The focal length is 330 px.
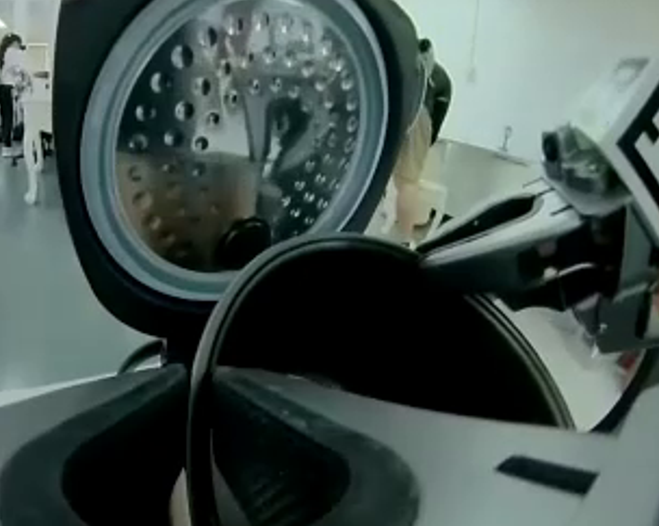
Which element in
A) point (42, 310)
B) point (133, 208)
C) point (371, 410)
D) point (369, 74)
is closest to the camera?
point (371, 410)

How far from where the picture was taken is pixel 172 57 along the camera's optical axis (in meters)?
0.13

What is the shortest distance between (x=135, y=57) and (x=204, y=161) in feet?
0.25

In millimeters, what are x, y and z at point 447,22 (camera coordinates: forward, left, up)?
(2643, -1233, 2050)

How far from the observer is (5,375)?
30.89 inches

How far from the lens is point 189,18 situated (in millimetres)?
121

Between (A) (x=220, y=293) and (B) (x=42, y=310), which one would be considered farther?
(B) (x=42, y=310)

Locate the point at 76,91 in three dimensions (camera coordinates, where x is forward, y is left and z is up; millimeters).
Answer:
(98, 103, 74)

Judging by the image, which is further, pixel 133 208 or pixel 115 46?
pixel 133 208

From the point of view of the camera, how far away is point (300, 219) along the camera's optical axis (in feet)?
0.89

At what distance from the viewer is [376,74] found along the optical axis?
22.7cm

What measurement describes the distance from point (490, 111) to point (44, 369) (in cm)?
340.6

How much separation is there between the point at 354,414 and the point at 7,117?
428.8cm

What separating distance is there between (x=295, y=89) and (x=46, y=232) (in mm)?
2150

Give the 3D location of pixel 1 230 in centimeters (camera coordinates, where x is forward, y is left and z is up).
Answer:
(134.1, 200.0, 13.9)

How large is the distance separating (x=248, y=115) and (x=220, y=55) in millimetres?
42

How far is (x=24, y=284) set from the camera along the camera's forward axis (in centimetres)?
113.6

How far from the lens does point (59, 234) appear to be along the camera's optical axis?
153.4 cm

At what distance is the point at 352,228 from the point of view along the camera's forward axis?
0.998ft

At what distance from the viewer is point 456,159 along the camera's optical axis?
2.79 meters

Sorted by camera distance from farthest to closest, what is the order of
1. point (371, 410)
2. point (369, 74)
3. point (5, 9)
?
point (5, 9) > point (369, 74) > point (371, 410)

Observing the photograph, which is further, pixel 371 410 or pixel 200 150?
pixel 200 150

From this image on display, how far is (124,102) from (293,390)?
0.477 feet
